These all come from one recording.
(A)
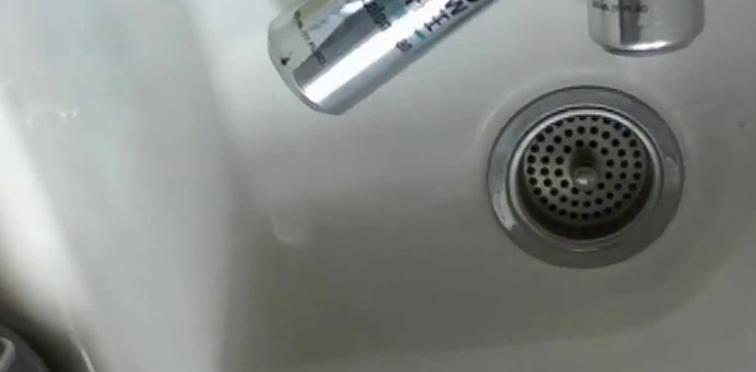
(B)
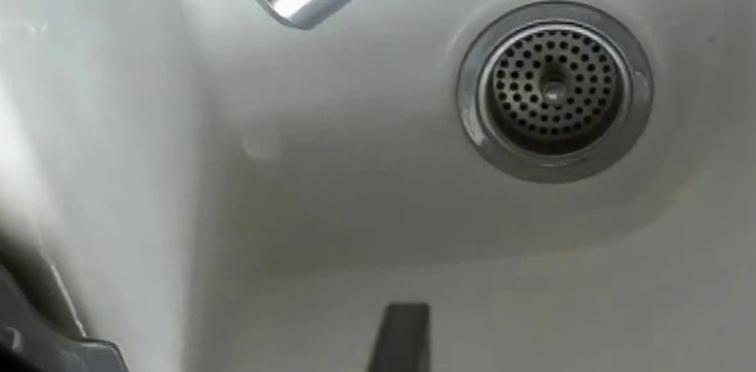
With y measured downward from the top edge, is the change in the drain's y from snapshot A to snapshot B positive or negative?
Negative.

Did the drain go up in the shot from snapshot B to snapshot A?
No.

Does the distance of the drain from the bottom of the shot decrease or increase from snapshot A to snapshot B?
Increase.

